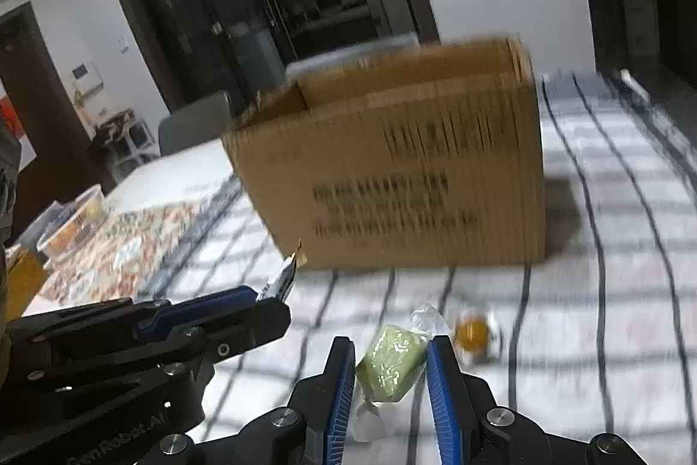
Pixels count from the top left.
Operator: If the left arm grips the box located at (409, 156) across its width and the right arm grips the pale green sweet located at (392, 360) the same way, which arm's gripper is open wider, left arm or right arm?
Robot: left arm
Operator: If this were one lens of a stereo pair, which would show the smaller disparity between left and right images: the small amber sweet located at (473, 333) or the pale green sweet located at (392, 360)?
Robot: the small amber sweet
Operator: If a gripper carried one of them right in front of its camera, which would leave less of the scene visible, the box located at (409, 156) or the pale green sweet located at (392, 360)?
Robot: the box
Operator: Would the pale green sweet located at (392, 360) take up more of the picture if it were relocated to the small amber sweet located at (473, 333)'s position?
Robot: no
